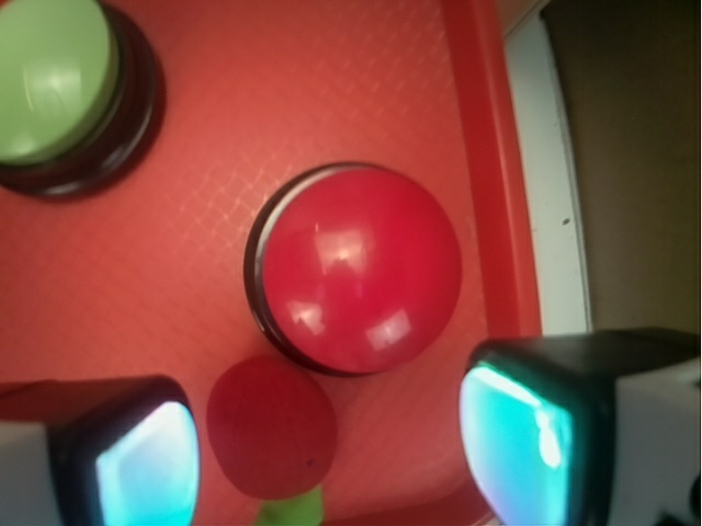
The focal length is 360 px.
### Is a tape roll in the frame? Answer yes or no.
no

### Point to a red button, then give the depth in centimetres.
[358, 266], 11.8 centimetres

